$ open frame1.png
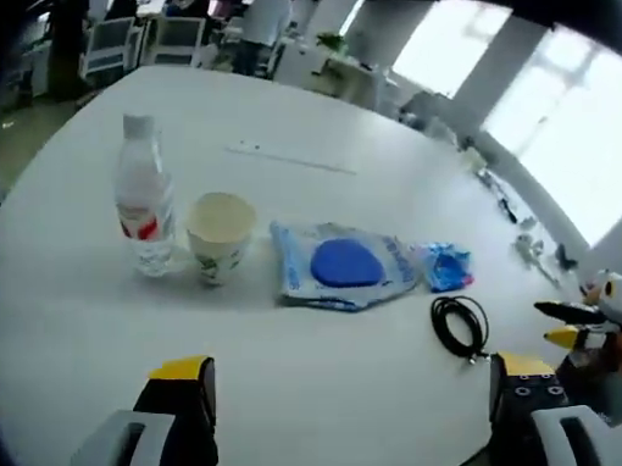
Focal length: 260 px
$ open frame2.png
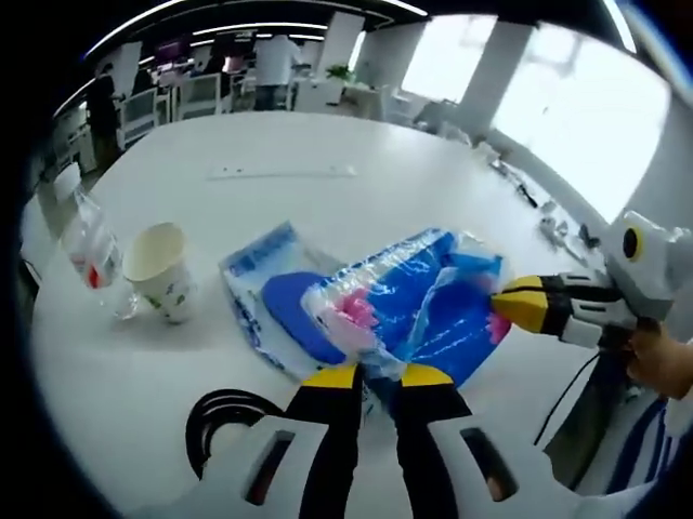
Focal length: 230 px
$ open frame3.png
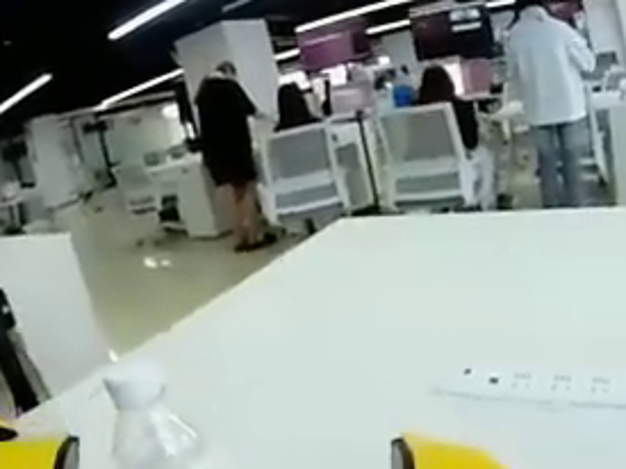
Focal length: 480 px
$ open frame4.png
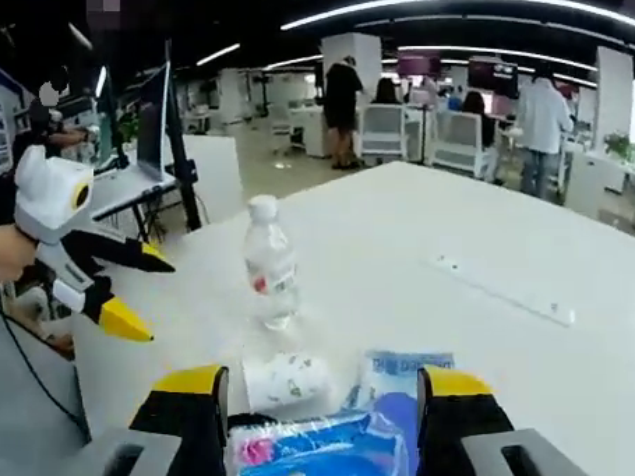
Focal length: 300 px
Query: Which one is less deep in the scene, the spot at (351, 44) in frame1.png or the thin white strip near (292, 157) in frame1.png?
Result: thin white strip near (292, 157) in frame1.png
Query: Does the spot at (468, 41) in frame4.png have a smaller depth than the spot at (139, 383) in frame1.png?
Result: No
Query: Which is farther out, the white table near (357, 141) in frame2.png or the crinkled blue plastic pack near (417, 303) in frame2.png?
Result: white table
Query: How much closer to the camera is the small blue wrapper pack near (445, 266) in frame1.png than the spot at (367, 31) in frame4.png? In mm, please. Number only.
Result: 4108
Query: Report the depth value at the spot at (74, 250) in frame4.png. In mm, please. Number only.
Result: 228
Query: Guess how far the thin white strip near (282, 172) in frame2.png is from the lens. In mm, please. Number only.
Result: 392
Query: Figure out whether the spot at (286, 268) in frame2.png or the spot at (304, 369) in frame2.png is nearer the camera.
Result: spot at (304, 369) in frame2.png
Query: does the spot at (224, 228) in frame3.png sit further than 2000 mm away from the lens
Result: Yes
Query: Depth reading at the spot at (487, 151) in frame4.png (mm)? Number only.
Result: 2249
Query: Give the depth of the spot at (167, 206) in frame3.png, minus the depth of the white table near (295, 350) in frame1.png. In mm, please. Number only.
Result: 4285
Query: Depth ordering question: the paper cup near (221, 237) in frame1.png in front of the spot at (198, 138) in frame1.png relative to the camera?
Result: Yes
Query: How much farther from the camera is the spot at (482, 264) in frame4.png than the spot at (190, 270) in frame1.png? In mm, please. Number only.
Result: 212
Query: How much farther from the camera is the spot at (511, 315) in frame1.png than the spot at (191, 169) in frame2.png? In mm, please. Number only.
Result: 75
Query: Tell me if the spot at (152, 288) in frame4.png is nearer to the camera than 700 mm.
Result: Yes
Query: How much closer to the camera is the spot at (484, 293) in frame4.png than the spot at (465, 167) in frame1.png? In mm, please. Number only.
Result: 673
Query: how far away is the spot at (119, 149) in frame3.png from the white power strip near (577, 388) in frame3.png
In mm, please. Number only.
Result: 5076
